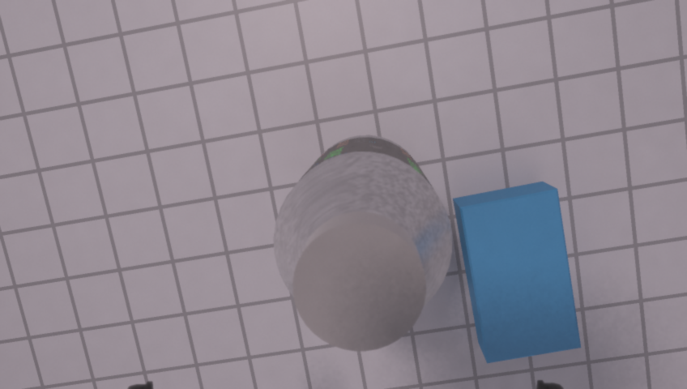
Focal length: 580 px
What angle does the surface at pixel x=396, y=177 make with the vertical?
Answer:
27°
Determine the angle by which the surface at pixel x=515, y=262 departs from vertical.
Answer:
90°
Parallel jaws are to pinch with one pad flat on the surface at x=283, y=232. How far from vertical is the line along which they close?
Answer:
63°
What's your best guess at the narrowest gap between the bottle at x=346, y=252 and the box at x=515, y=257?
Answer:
0.5 in
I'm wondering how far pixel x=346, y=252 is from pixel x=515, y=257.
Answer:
5.0 in
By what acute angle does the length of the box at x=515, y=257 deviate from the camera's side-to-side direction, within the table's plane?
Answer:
78°
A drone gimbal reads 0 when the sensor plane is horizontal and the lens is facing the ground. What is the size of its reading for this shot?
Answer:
10°
